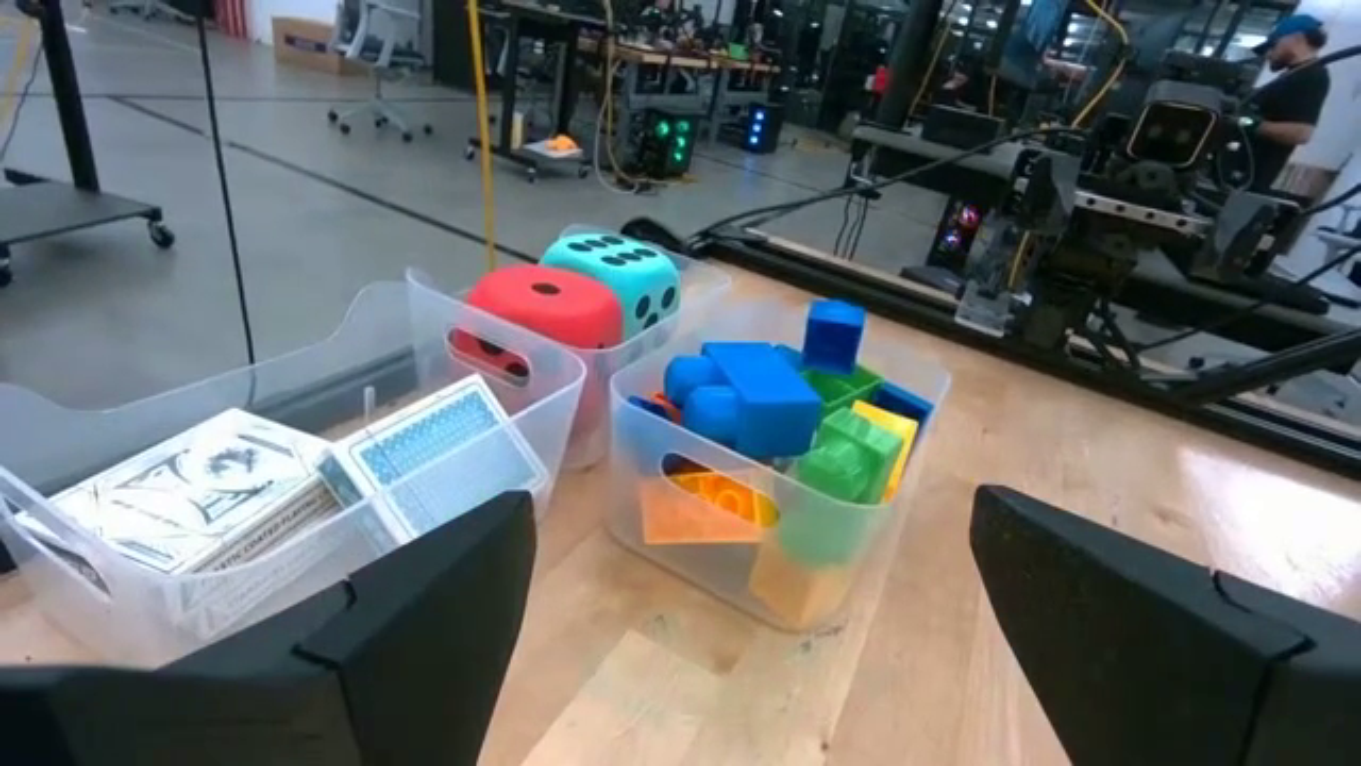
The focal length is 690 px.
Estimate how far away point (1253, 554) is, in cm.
46.2
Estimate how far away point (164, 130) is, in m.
3.655
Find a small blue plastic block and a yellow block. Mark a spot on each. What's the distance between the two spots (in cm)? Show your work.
Small blue plastic block: at (834, 330), depth ≈ 37.2 cm
Yellow block: at (889, 422), depth ≈ 33.8 cm
Difference across the image ≈ 5.2 cm
Depth difference = 37.2 - 33.8 = 3.4 cm
Straight-line distance = sqrt(difference across the image^2 + depth difference^2) = sqrt(5.2^2 + 3.4^2) = 6.2 cm
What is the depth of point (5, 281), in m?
2.052
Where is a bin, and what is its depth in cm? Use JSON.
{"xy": [143, 615], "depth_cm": 21.6}
